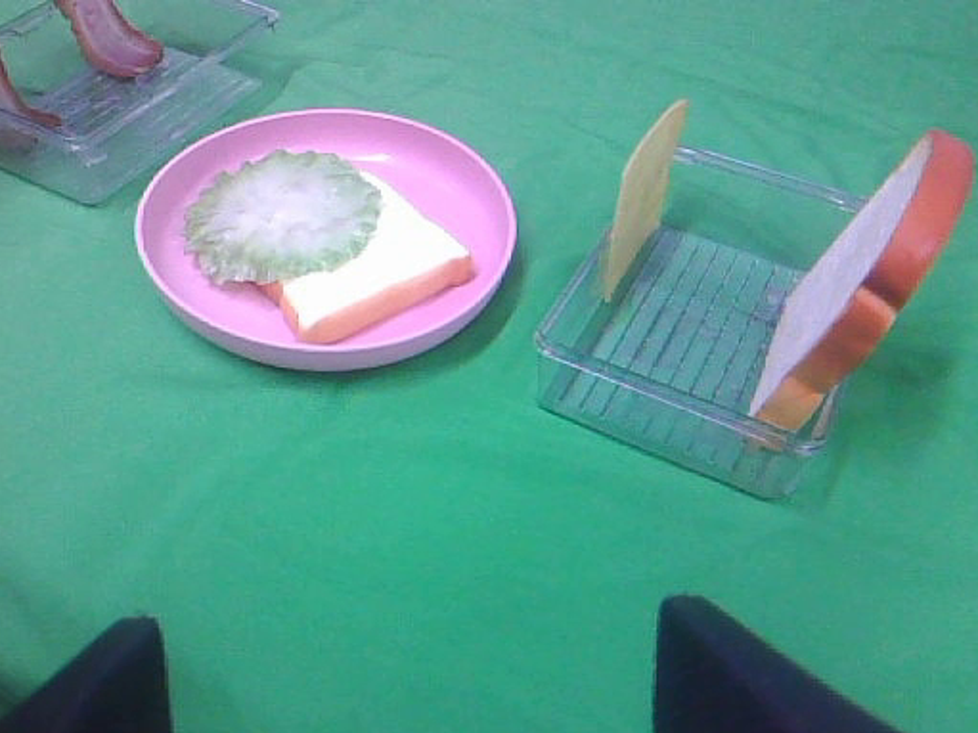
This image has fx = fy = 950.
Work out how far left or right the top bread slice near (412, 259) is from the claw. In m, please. Estimate: 0.016 metres to the right.
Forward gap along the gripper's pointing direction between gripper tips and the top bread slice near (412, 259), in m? 0.407 metres in the pointing direction.
